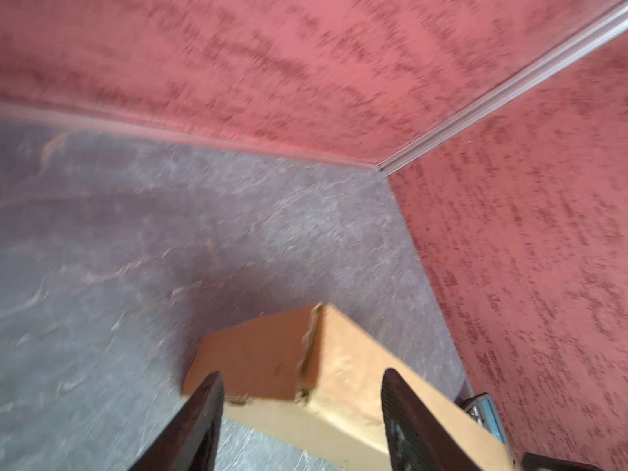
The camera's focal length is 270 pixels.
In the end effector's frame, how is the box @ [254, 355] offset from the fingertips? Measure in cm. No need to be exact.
left: 3 centimeters, down: 6 centimeters and forward: 6 centimeters
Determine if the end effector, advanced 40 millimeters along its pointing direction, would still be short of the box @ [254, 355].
yes
